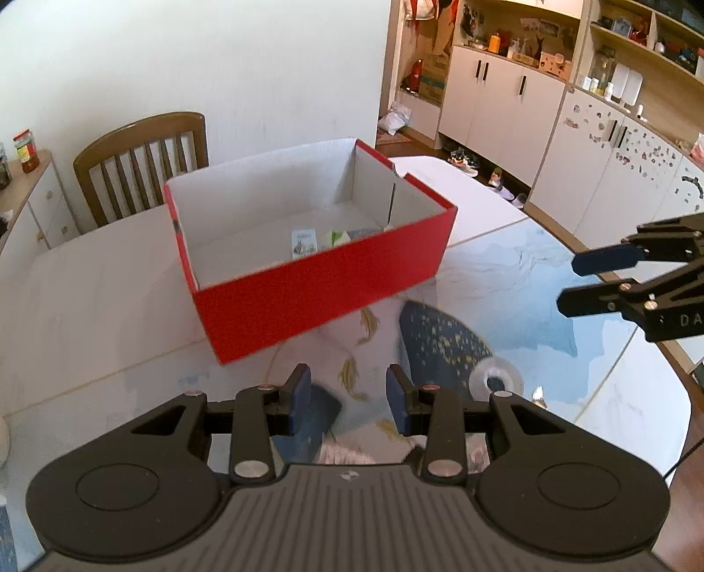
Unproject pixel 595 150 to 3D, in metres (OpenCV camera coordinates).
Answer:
(1.460, -0.844, 1.401)

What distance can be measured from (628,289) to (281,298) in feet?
0.84

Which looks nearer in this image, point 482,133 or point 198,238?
point 198,238

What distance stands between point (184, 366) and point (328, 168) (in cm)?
33.4

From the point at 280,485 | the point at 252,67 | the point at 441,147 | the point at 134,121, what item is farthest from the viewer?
the point at 441,147

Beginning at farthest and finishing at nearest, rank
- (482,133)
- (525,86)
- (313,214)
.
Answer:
1. (482,133)
2. (525,86)
3. (313,214)

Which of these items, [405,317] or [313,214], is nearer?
[405,317]

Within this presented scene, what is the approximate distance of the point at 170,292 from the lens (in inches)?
14.44

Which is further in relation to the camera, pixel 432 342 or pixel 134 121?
pixel 134 121

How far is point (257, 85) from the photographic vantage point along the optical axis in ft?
3.11

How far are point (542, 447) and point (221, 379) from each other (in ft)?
0.97

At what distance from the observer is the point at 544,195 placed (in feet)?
6.12

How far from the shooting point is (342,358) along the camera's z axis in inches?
12.89

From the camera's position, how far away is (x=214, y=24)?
71.4 cm

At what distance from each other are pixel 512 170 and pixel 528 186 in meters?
0.16

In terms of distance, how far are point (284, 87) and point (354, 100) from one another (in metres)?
0.31

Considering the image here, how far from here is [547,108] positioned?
1.56m

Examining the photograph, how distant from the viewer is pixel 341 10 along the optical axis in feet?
2.83

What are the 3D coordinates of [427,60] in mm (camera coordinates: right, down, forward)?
(679, -1978, 2228)

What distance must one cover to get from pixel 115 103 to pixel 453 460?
118.8cm

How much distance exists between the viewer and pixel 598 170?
143.1 cm

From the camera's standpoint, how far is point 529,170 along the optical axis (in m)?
1.90

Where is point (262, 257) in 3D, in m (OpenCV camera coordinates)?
(-0.111, -0.047, 0.418)
